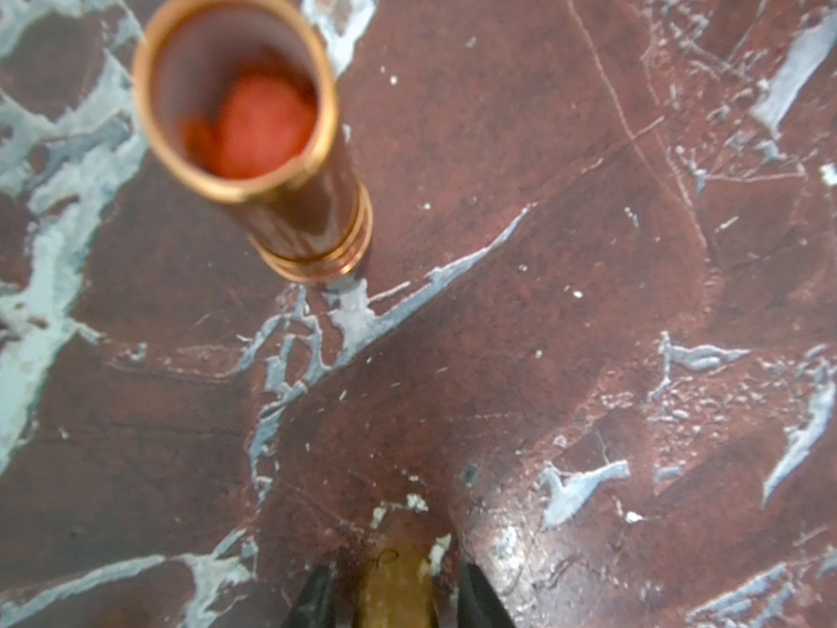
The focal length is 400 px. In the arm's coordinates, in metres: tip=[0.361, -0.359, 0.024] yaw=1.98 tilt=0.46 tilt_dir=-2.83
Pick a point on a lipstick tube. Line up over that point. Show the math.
Lipstick tube: at (184, 68)
Where the gripper would land: (395, 580)
Offset right in the picture ≈ -0.021 m
Offset up in the picture ≈ 0.074 m
Picture right, in the arm's axes = (cos(yaw), sin(yaw)) = (cos(1.98), sin(1.98)) = (-0.398, 0.917)
Picture up, in the arm's axes = (-sin(yaw), cos(yaw)) = (-0.917, -0.398)
Move = offset right × picture right + offset up × picture up = -0.021 × (-0.398, 0.917) + 0.074 × (-0.917, -0.398) = (-0.059, -0.049) m
Target = tip + move = (0.361, -0.359) + (-0.059, -0.049) = (0.302, -0.408) m
Length of the move = √((-0.059)² + (-0.049)²) = 0.077 m
Lined up already (within 0.02 m)? 0.077 ≥ 0.02, so no
